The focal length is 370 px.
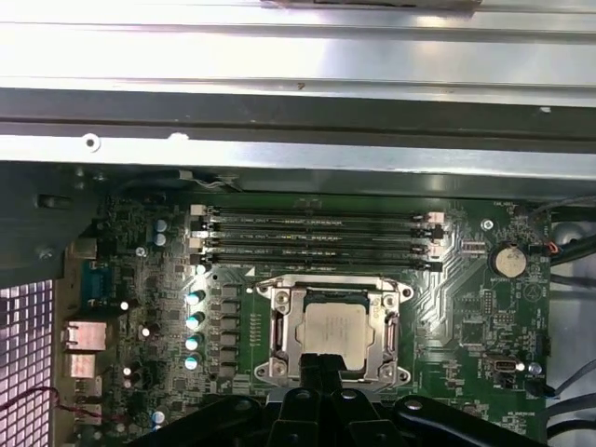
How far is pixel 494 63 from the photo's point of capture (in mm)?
272

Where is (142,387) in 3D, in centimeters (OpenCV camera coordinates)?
(-10.4, 10.7, 24.6)

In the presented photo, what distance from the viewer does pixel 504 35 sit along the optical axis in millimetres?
271

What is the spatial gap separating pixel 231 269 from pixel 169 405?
101mm

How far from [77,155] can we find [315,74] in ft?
0.70

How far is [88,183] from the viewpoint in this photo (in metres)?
0.19

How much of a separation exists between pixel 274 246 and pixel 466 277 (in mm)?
131

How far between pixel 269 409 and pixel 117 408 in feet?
0.59

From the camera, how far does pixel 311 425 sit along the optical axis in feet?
0.31

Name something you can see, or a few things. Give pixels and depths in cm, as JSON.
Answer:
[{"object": "motherboard", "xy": [466, 308], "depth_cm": 24.7}, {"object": "cpu", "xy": [335, 326], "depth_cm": 23.9}, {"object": "round coin battery", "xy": [505, 260], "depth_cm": 24.1}]

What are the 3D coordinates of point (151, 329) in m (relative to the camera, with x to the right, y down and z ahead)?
(-0.096, 0.066, 0.243)

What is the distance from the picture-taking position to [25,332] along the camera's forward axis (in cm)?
19.0

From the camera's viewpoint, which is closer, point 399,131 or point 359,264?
point 399,131

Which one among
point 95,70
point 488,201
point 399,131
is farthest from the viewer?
point 95,70

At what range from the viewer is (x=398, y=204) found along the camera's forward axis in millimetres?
245

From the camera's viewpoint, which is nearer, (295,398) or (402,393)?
(295,398)

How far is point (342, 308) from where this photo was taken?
23.9 centimetres

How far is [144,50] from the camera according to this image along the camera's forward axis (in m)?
0.27
